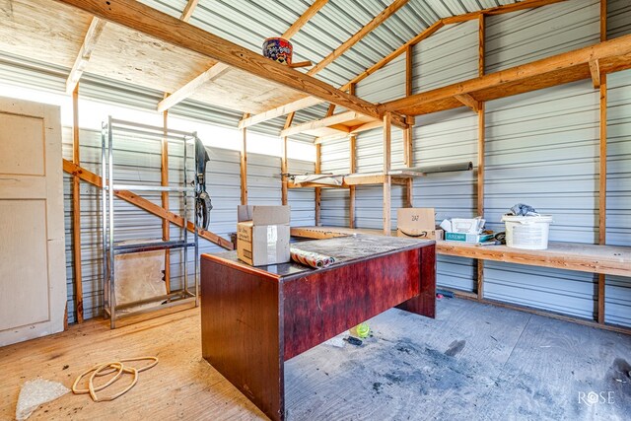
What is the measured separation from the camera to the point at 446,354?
2.27m

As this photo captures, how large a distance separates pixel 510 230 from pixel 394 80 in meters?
2.49

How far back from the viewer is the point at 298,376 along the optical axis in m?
2.01

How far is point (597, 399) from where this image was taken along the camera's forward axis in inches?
68.3

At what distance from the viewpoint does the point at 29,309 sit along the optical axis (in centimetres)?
253

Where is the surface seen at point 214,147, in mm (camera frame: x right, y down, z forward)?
(-1342, -838, 3969)

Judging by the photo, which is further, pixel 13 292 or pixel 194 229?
pixel 194 229

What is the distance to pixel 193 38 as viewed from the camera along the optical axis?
1889 mm

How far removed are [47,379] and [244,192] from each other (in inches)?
107

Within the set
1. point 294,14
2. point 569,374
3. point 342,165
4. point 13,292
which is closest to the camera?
point 569,374

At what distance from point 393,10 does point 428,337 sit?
332 centimetres

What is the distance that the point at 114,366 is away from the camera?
2102 mm

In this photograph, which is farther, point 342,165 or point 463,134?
point 342,165

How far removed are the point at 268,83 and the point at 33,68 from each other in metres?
2.14

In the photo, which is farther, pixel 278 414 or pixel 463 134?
pixel 463 134

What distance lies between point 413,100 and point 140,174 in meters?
3.17

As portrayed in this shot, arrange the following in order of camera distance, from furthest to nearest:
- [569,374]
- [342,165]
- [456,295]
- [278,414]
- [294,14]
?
[342,165], [456,295], [294,14], [569,374], [278,414]

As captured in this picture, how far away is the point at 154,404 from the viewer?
1718mm

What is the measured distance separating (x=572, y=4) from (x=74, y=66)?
4.58 meters

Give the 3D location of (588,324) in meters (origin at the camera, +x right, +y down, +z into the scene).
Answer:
(2.56, 1.08, 2.81)

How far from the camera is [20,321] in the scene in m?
2.48

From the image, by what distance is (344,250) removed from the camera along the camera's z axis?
221 centimetres

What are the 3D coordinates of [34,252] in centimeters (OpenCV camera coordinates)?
(-238, 36, 253)
